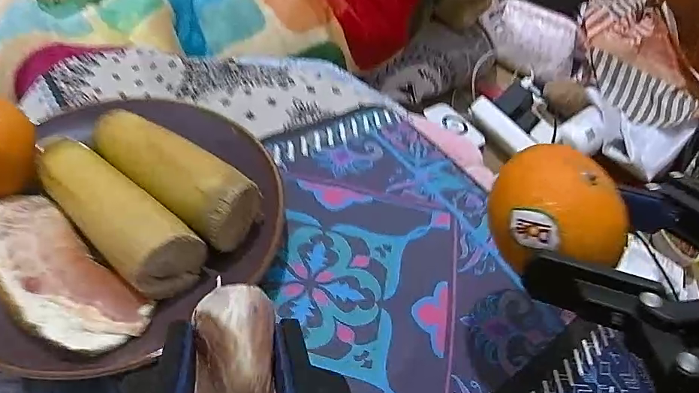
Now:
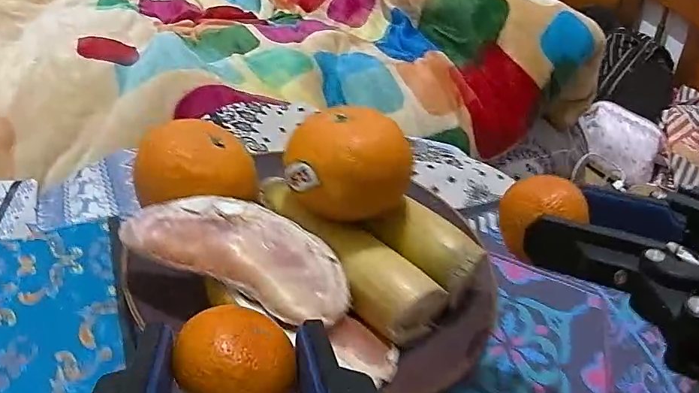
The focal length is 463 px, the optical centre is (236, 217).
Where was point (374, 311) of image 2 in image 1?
[120, 264]
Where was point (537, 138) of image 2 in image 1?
[428, 42]
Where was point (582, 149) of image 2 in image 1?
[485, 48]
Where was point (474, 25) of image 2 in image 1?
out of view
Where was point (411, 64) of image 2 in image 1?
out of view
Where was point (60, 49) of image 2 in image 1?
out of view
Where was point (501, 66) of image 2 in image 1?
out of view
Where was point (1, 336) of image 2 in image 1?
out of view
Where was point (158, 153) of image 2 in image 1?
out of view
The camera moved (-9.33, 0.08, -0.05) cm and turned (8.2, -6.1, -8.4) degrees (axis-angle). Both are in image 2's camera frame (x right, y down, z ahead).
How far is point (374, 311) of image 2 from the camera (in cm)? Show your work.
In image 1: (120, 264)
Lens distortion: small
With the camera's turn undone = (120, 264) rotated by (-8.2, 6.1, 8.4) degrees = (159, 316)
Parallax in x = 159 − 374 = -215 px
Pixels from centre = 159 − 236 = -77 px
Depth = (focal length × move right − pixels from centre × move ahead) / parallax = (463 × (-9.33) − (-77) × (-0.05)) / (-215) = (-4319.79 − 3.85) / (-215) = -4323.64 / (-215) = 20.1 cm
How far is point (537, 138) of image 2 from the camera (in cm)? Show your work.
In image 1: (428, 42)
Lens distortion: too large to triangulate
Depth ≈ 63.1 cm
